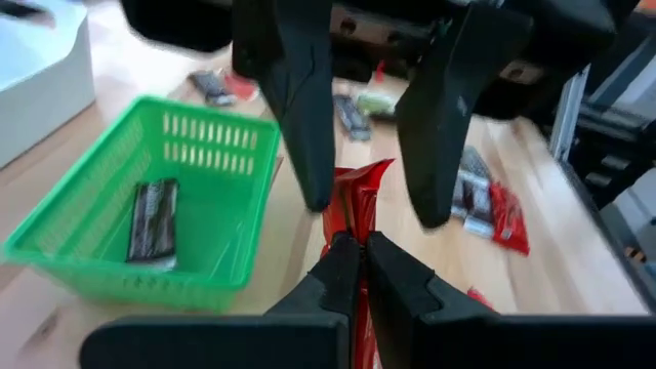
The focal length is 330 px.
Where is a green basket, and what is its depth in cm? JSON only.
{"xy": [203, 147], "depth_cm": 27.8}
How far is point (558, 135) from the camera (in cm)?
49.1
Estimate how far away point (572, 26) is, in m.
0.120
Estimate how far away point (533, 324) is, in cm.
3.5
